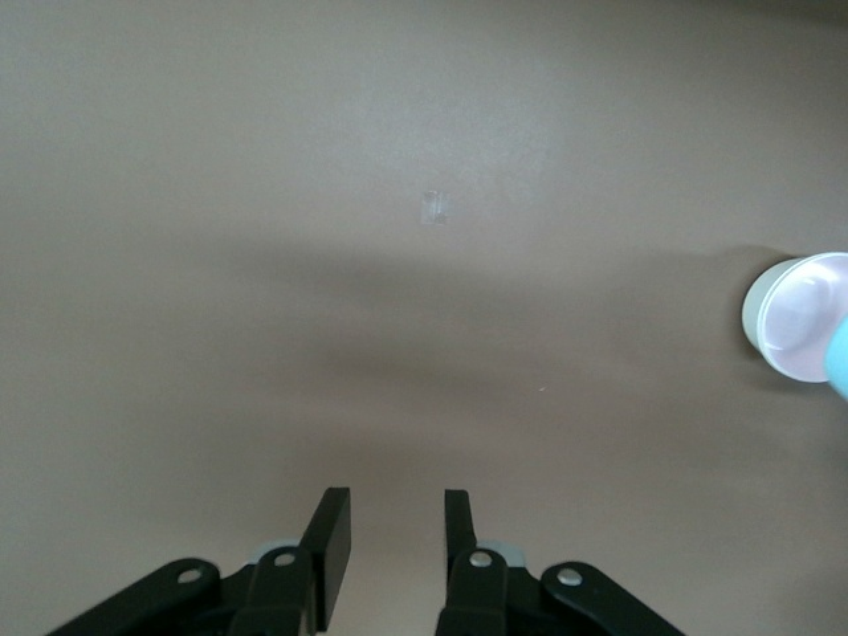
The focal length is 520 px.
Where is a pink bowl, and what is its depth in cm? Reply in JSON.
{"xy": [799, 322], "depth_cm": 48.1}
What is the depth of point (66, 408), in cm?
51.9
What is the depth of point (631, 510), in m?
0.553
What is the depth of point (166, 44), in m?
0.437
